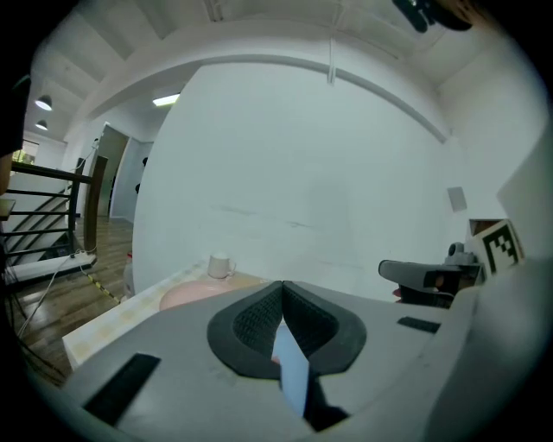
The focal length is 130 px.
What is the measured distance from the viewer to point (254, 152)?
1.924ft

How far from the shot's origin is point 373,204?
23.53 inches

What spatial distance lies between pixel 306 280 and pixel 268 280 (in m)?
0.183

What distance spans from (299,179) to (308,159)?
11.2 cm

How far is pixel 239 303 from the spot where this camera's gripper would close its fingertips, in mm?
51

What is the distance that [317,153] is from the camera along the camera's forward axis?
0.590 metres

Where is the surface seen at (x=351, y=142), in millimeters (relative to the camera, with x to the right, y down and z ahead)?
(389, -414, 592)

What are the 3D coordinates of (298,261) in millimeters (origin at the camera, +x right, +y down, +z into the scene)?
(91, 198, 590)

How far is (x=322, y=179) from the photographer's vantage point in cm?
59.2

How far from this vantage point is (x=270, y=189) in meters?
0.589

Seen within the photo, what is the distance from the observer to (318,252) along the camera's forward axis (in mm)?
592

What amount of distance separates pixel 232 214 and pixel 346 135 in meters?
0.723

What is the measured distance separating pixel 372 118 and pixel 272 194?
809 mm

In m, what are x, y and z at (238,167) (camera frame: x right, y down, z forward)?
(-0.193, -0.247, 0.587)

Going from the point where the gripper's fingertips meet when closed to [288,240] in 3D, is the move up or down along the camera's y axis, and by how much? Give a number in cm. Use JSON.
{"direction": "down", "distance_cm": 4.4}

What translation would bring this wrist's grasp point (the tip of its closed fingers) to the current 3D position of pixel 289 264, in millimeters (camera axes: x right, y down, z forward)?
(38, 160, 479)

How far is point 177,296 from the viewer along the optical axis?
30.1 cm

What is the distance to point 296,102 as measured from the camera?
0.585 m

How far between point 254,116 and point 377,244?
0.956 meters

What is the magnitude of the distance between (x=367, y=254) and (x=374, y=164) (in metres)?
0.493

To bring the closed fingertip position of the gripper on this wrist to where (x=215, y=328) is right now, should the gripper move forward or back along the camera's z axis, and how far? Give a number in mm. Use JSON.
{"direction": "back", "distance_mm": 66}

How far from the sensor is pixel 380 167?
59.6 centimetres
